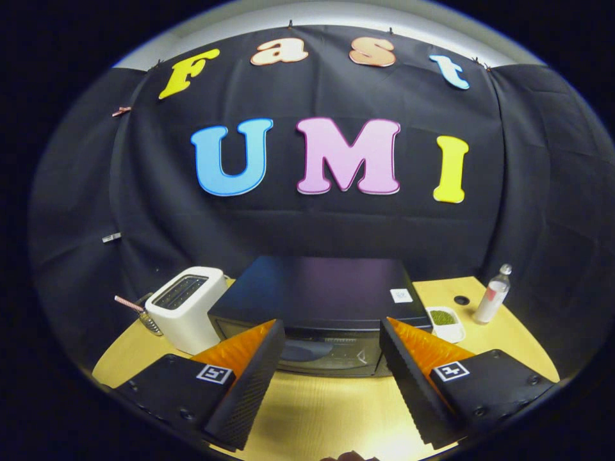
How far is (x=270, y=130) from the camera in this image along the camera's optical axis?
70.4cm

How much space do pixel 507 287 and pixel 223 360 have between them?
550 mm

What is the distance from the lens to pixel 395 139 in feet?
2.249

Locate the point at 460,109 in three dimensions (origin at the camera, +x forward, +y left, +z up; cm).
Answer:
(60.4, -67.2, 65.8)

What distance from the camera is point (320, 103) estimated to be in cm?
66.1

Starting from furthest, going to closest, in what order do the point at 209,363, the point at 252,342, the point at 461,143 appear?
the point at 461,143, the point at 252,342, the point at 209,363

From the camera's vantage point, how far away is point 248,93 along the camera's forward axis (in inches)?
25.81

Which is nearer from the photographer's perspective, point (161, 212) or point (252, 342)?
point (252, 342)

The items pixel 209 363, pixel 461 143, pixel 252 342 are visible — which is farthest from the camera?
pixel 461 143

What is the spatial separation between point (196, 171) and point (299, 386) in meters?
0.884

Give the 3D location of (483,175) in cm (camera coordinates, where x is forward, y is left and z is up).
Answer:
(68.8, -80.1, 31.3)

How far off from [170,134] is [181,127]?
0.226 ft

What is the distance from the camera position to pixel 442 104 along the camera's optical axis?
2.005ft

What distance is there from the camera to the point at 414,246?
2.647 feet

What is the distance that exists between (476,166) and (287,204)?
869 mm

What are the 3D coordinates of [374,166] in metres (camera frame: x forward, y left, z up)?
(0.723, -0.244, 0.279)

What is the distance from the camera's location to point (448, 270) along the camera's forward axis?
0.834 metres

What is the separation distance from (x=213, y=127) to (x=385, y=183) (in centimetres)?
73.9

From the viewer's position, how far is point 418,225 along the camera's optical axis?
2.555 feet

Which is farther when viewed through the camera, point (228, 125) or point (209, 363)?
point (228, 125)

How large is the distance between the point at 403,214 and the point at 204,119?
3.146ft

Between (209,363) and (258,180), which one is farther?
(258,180)

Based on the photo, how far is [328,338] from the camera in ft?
0.725
